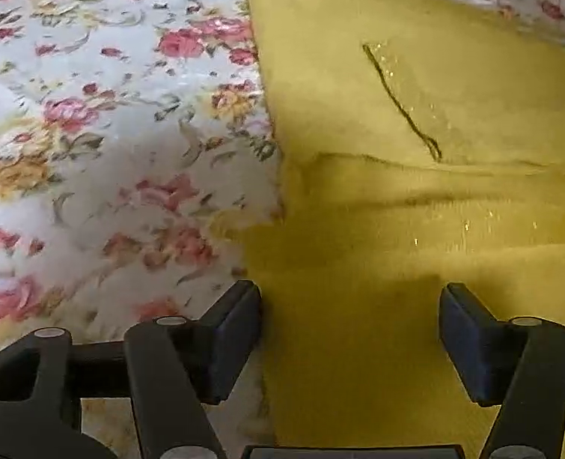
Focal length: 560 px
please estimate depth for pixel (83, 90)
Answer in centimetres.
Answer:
23.7
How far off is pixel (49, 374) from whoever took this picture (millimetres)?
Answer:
85
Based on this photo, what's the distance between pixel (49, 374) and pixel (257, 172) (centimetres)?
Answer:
14.2
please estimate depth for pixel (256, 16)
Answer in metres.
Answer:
0.274
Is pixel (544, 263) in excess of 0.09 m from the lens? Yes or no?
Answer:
Yes.
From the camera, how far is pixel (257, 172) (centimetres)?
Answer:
21.5
